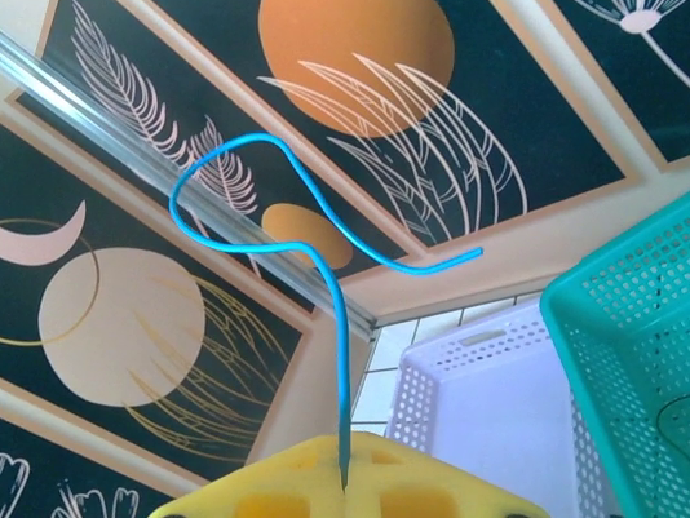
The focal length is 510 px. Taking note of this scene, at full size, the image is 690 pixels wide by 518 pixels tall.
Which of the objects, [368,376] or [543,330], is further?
[368,376]

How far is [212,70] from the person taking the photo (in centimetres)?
67.1

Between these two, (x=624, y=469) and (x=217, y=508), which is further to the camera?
(x=624, y=469)

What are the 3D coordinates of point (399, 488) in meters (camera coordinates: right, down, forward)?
(0.008, 0.032, 0.070)

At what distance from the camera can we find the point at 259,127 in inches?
28.66

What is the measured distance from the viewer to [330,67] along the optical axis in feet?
1.991

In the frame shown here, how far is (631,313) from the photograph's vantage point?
0.581 metres

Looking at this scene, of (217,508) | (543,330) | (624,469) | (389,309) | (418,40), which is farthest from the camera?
(389,309)

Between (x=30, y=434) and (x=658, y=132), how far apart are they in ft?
2.779

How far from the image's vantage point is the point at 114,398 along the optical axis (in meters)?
0.747

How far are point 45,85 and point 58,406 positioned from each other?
19.03 inches

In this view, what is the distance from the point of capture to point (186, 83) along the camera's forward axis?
70.6cm

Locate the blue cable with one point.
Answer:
(340, 306)

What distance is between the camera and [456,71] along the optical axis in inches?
21.88

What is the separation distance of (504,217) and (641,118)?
215 mm

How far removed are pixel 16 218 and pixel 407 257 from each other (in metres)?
0.599

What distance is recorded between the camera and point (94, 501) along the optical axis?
69.7cm

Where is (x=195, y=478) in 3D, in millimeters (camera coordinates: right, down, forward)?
(-237, 348, 791)
